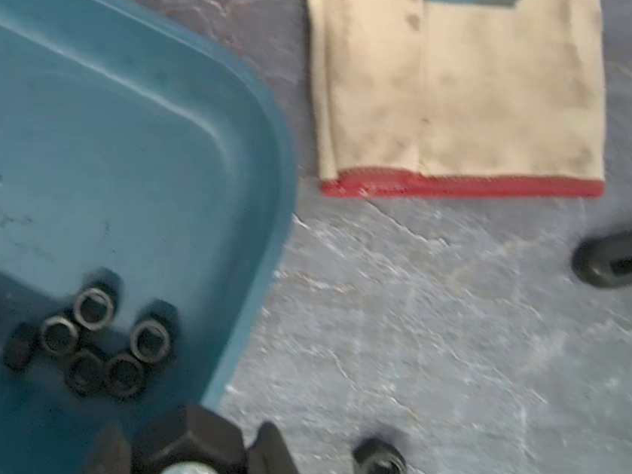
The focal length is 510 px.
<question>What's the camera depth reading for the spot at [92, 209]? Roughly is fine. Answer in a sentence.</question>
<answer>The photo places the spot at [92, 209] at a depth of 22 cm.</answer>
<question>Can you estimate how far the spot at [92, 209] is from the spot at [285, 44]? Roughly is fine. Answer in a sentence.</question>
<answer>In the real scene, the spot at [285, 44] and the spot at [92, 209] are separated by 12 cm, point to point.</answer>
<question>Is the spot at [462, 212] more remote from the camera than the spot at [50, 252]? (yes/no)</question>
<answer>yes</answer>
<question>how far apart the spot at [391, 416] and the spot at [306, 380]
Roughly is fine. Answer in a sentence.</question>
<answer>The direct distance between the spot at [391, 416] and the spot at [306, 380] works out to 4 cm.</answer>
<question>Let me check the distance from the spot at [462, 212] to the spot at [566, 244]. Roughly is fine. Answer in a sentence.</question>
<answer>The distance separating the spot at [462, 212] and the spot at [566, 244] is roughly 5 cm.</answer>
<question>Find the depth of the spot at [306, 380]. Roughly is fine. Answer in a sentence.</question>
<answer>From where the picture was taken, the spot at [306, 380] is about 25 cm away.</answer>
